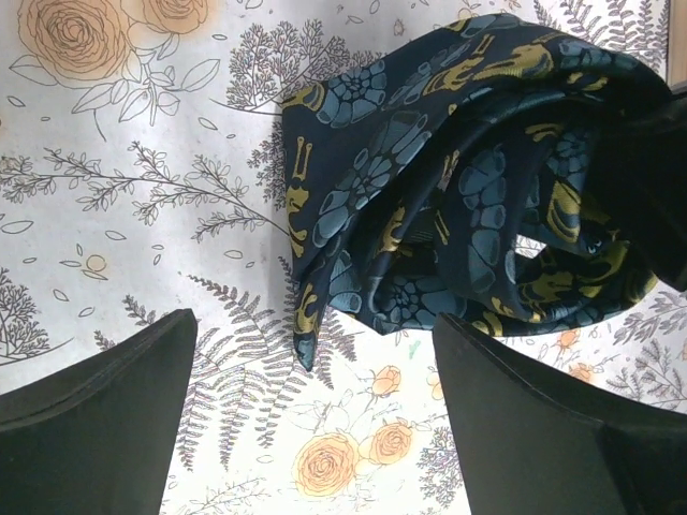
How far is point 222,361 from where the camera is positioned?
0.718 feet

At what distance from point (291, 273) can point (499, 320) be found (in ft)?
0.322

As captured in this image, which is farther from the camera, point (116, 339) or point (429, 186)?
point (116, 339)

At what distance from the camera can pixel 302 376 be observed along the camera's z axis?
0.238 meters

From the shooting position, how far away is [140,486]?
0.332 ft

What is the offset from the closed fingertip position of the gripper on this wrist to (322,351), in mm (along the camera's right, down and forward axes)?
(-2, 29, 92)

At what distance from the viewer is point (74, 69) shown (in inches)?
6.95

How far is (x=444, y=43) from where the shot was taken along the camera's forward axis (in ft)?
0.621

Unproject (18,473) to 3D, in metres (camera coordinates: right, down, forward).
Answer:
(-0.045, 0.030, 0.060)

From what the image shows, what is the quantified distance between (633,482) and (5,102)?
0.711 ft

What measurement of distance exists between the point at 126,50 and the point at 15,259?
95mm

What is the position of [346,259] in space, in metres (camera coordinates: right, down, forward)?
(0.001, 0.001, 0.198)

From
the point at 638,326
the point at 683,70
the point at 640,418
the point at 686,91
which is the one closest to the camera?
the point at 640,418

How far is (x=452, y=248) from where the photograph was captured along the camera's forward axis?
7.04 inches

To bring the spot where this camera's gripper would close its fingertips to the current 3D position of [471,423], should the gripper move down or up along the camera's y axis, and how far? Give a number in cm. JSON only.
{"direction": "down", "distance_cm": 2.1}

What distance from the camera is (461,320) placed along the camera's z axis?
136 mm

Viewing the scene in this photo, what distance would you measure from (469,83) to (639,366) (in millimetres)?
302

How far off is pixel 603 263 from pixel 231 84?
0.574 ft

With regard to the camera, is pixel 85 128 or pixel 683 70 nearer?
pixel 85 128

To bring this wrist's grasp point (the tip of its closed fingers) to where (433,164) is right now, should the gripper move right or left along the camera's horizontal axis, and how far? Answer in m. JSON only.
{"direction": "right", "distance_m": 0.041}

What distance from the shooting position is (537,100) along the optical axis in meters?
0.155

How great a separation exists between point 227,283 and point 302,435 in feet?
0.305

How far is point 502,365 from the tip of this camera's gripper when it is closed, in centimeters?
6.5

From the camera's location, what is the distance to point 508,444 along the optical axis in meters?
0.094

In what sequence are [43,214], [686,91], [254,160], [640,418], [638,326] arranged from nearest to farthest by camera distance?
[640,418], [686,91], [43,214], [254,160], [638,326]

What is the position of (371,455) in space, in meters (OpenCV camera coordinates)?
(0.016, 0.114, 0.263)

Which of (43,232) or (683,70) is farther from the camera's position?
(683,70)
